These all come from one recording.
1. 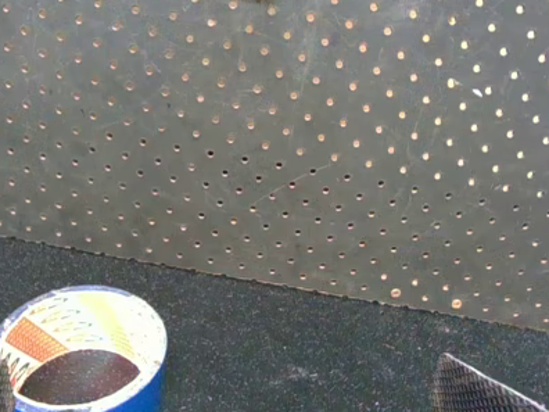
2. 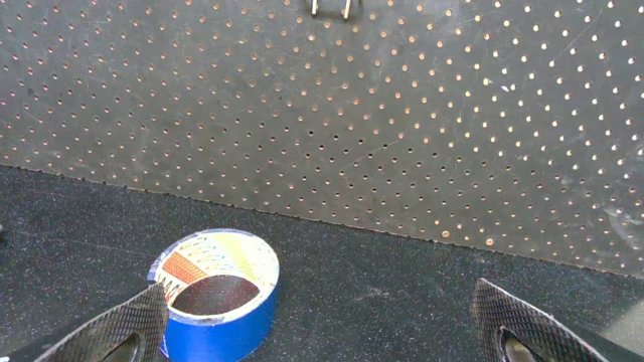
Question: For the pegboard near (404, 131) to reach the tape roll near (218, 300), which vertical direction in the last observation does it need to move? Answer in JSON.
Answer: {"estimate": "down"}

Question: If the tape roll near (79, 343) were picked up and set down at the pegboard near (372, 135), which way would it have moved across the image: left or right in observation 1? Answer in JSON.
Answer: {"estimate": "right"}

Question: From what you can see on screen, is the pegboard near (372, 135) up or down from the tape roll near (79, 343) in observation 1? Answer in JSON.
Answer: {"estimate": "up"}

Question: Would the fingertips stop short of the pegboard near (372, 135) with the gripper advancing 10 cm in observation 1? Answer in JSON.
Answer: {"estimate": true}

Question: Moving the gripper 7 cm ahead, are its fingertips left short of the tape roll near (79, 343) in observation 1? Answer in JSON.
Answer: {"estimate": true}

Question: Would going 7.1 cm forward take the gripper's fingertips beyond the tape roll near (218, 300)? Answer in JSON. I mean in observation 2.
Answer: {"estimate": false}

